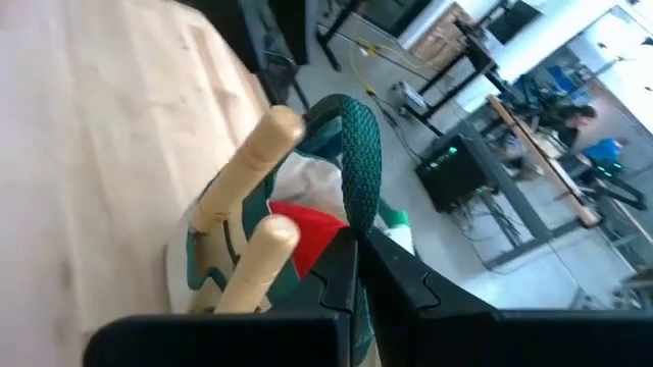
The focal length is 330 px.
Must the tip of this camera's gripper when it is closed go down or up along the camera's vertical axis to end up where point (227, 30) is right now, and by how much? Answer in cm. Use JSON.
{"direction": "up", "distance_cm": 10.9}

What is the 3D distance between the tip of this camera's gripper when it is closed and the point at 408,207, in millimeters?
2456

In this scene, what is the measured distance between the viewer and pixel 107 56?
1.221 feet

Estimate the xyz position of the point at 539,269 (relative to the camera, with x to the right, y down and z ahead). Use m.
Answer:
(2.187, 0.917, 3.473)

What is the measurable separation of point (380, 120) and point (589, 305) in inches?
128.86

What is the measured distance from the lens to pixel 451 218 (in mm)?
2857

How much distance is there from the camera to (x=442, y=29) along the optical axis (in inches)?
201.93

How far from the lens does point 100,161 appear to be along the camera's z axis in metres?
0.298

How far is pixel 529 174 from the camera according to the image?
2.839 meters

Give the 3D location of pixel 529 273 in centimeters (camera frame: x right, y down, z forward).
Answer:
(194.8, 90.0, 325.5)

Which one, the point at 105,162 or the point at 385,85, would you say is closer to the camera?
the point at 105,162

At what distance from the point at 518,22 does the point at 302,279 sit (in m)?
3.596

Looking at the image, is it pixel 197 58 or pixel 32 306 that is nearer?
pixel 32 306

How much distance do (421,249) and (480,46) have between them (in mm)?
2068

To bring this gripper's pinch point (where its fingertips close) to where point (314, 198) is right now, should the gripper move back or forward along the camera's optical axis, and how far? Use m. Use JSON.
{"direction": "forward", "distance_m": 0.060}

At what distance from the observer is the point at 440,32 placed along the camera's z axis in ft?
16.908

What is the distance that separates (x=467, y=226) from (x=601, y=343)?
10.040 feet

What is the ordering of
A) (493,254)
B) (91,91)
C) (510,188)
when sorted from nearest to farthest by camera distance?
(91,91) → (510,188) → (493,254)

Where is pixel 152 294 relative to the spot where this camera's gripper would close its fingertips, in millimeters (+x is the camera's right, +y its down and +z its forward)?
(-155, 71, 154)

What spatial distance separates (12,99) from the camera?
27.9 centimetres

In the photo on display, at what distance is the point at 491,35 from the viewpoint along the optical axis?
3.170 m

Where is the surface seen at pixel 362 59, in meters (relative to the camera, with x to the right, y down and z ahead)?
(0.343, -1.418, 3.783)

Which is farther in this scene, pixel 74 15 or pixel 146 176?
pixel 74 15

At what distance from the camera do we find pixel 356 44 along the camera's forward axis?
3.946 metres

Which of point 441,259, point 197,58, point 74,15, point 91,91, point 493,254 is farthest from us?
point 493,254

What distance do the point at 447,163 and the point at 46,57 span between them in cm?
272.6

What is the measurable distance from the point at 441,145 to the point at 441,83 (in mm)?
1548
